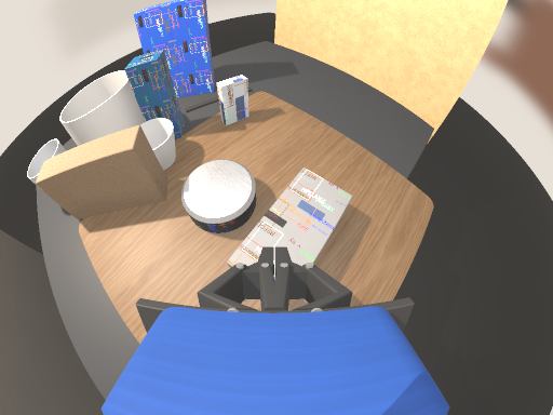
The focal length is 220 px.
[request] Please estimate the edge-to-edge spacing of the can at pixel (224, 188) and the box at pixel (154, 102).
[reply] 10.2cm
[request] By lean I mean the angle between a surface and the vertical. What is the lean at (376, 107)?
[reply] 90°
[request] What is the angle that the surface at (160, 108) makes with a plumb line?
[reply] 0°
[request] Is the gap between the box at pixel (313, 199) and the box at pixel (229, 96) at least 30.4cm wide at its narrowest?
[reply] no
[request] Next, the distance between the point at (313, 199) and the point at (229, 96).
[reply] 19.9cm
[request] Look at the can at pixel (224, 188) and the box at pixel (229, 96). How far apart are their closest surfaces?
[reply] 10.1cm
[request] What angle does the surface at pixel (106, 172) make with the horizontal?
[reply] 90°
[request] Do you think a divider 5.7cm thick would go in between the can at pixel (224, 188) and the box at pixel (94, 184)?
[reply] no
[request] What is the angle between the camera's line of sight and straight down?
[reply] 29°
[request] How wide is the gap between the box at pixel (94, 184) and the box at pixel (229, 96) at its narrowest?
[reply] 12.7cm
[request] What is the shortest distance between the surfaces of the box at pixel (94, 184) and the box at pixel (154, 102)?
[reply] 8.0cm
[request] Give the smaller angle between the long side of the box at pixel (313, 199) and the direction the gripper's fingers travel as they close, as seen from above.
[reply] 55°
